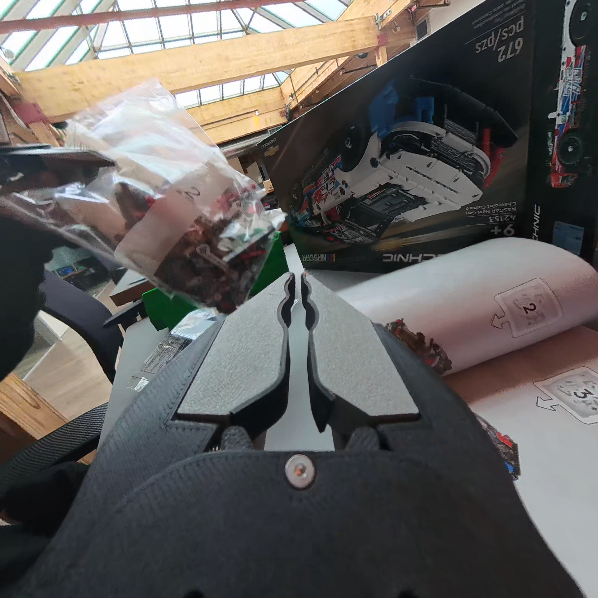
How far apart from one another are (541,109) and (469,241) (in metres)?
0.133

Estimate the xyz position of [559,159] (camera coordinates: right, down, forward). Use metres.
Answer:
(0.214, -0.114, 0.206)

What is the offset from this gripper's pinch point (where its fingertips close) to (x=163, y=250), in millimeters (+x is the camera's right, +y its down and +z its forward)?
(-147, -38, 119)

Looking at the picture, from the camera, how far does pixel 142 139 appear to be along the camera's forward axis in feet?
0.989

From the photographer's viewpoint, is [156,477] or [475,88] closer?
[156,477]

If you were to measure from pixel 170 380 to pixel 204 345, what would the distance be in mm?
15

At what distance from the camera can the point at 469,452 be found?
5.7cm

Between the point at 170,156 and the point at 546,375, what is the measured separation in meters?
0.422

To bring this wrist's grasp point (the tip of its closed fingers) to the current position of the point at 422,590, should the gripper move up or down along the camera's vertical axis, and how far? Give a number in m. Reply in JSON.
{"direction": "down", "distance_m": 0.057}

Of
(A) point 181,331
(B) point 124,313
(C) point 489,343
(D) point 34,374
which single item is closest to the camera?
(C) point 489,343

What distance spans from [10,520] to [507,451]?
40.7cm

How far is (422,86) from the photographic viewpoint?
26.0cm

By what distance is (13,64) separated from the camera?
3789mm

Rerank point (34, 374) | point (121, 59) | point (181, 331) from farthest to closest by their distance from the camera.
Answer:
point (121, 59) → point (34, 374) → point (181, 331)

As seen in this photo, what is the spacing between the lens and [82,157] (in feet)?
0.876

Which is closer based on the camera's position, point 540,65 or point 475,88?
point 540,65

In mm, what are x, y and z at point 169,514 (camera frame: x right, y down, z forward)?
(-23, 38, 44)

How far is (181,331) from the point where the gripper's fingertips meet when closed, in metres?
0.313

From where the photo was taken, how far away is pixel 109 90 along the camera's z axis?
4019mm

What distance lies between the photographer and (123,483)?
0.167ft

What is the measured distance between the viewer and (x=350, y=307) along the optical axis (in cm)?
10.4

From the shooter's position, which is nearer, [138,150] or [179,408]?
[179,408]

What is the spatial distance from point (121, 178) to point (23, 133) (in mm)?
6760

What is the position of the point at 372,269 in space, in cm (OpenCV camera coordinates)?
(12.9, -5.2, 44.0)

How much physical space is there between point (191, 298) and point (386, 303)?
207 mm

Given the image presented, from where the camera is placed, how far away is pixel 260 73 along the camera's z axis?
4763mm

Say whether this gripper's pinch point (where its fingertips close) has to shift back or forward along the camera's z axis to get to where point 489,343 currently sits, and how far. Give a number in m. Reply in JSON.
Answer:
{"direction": "forward", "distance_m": 0.034}
